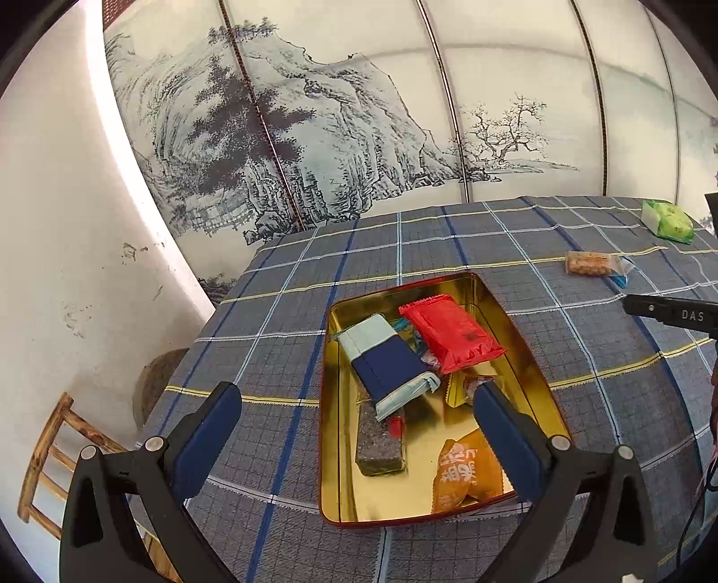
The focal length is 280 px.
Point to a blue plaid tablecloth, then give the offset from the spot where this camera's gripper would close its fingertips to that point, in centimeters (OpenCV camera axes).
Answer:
(449, 241), offset (16.3, -14.6, 33.0)

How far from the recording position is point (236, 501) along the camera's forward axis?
0.636 ft

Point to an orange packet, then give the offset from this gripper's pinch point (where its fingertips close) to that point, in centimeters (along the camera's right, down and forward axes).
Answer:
(467,471), offset (7.2, 7.4, 1.6)

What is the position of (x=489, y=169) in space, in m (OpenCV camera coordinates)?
(0.368, -0.377, 0.636)

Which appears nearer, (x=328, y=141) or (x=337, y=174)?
(x=328, y=141)

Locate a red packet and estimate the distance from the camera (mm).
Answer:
[453,331], 238 mm

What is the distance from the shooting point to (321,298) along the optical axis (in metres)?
0.425

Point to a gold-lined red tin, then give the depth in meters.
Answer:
(341, 431), 0.237 meters

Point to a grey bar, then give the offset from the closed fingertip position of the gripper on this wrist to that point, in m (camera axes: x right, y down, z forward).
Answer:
(379, 442), offset (0.018, 0.071, 0.063)

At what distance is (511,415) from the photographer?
7.7 centimetres

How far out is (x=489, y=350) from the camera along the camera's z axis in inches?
8.43

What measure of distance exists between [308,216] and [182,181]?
442 mm

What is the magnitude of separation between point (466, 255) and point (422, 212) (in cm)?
22.8

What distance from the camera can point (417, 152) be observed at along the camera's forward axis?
643mm

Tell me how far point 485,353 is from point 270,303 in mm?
356

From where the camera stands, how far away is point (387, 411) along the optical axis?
201 mm

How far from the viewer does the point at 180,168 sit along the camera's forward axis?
662mm

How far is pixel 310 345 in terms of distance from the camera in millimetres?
347

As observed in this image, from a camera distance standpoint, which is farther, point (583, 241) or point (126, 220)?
point (126, 220)

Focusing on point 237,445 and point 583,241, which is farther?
point 583,241

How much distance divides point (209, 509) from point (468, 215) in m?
0.651

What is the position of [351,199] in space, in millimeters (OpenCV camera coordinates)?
(-17, -299, 740)
